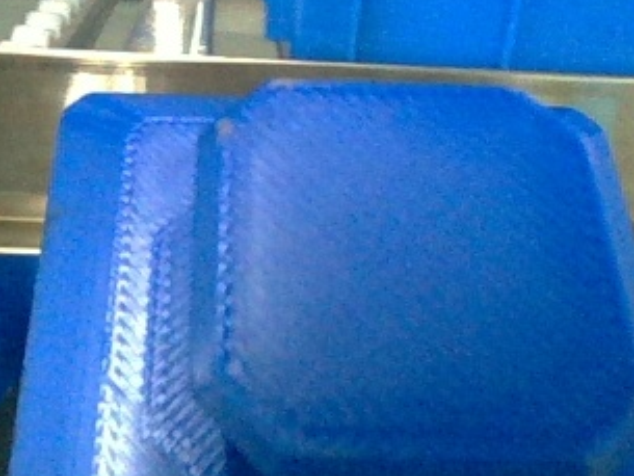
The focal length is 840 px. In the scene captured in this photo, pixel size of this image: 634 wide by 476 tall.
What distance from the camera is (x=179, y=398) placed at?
6.6cm

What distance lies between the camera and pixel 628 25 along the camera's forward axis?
36.4 cm

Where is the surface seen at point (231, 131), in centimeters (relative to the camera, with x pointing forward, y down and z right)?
(6.8, -0.9, -0.7)

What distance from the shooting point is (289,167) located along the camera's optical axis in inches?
2.66

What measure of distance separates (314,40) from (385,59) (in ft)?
0.104

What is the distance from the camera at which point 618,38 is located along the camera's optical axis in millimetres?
366

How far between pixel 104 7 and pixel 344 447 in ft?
2.087

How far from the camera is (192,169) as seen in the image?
2.89 inches

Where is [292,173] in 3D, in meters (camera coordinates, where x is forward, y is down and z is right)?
(0.067, -0.005, -0.002)

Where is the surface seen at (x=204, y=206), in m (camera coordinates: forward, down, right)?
(0.066, -0.002, -0.009)

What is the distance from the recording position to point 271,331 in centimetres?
6.1

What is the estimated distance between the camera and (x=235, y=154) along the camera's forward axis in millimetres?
67

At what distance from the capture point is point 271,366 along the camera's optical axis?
0.197 ft

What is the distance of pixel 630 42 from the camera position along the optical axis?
1.206 feet
